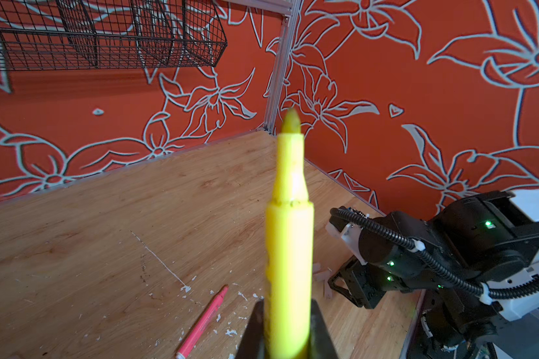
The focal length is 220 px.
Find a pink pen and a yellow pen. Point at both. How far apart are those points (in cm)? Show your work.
Pink pen: pixel (190, 342), depth ≈ 33.3 cm
Yellow pen: pixel (290, 207), depth ≈ 6.2 cm
Gap across the image ≈ 25.7 cm
Depth gap = 33.3 - 6.2 = 27.1 cm
Total distance = √(gap across the image² + depth gap²) = √(25.7² + 27.1²) = 37.3 cm
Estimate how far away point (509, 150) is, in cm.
51.3
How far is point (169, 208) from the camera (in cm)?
51.4
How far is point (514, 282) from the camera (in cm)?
24.4
